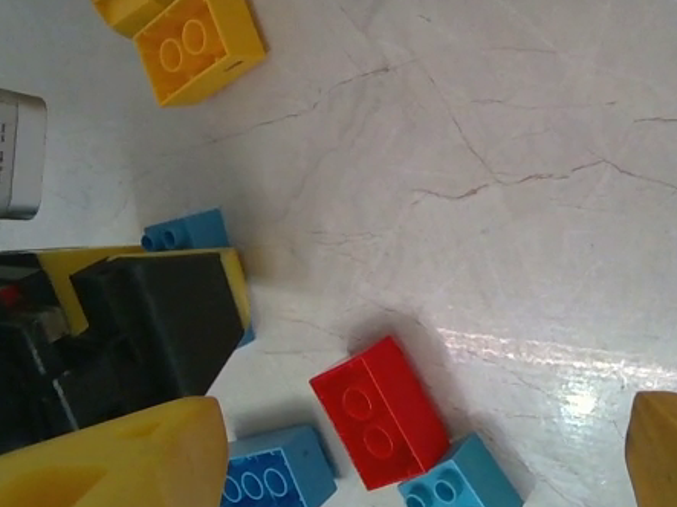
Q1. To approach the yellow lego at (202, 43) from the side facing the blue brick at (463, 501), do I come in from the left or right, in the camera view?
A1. right

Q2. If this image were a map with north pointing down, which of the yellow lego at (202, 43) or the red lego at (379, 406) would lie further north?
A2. the red lego

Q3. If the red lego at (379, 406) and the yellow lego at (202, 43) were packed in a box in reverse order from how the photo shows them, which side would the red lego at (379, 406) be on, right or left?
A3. left

